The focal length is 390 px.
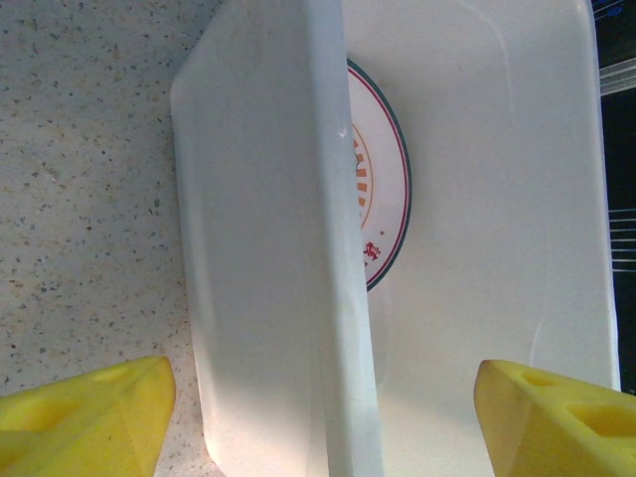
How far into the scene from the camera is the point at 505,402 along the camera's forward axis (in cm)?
7.9

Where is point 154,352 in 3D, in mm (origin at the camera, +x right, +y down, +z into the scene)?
(-102, 71, 240)

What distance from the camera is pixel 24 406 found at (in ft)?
0.223

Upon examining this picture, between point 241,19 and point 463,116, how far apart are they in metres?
0.199

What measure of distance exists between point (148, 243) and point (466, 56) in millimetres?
253

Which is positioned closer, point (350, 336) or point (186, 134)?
point (350, 336)

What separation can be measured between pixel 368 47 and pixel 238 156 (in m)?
0.172

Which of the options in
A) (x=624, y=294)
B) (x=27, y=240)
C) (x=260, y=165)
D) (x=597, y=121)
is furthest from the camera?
(x=624, y=294)

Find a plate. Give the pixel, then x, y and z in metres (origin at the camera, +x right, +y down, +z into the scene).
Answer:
[383,179], at (0.052, -0.047, 0.311)

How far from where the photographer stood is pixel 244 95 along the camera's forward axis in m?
0.155

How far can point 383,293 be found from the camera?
0.364m

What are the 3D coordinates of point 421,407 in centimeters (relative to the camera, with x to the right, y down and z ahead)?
(9.1, 14.9, 33.7)

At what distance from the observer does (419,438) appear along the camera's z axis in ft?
1.093

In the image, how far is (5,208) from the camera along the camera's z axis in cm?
19.8

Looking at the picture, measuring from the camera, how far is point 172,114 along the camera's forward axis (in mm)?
249

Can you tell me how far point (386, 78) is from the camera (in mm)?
312

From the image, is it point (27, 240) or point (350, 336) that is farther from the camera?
point (27, 240)

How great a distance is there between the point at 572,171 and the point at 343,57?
21.1 cm
